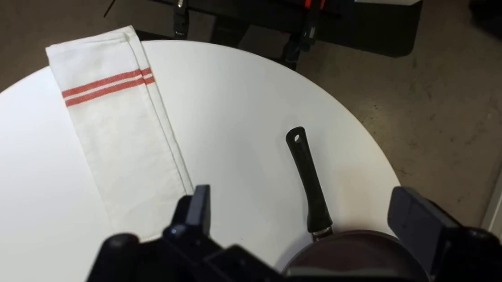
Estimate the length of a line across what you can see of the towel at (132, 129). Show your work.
Actual size: about 13.8 cm
Edge pixels: (83, 149), (167, 116)
Size in pixels = sqrt((167 - 83)^2 + (149 - 116)^2) = 90 px
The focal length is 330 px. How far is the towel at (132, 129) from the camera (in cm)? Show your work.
Distance = focal length * actual size / size in pixels = 330 * 13.8 / 90 = 50.6 cm
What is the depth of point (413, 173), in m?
1.477
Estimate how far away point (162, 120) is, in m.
0.526
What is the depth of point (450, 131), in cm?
148.5
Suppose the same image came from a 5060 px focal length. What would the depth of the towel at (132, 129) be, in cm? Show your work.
Distance = focal length * actual size / size in pixels = 5060 * 13.8 / 90 = 775.9 cm
